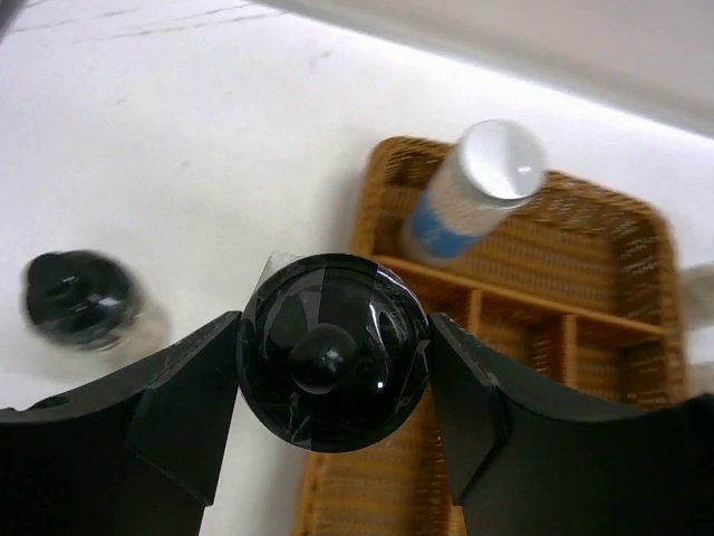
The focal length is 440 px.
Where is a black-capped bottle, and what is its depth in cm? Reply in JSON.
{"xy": [333, 348], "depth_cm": 11.2}
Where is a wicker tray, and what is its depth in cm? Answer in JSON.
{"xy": [624, 279], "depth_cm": 42.3}
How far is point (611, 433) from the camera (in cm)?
4.4
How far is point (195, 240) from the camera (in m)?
0.383
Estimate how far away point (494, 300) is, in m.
0.361
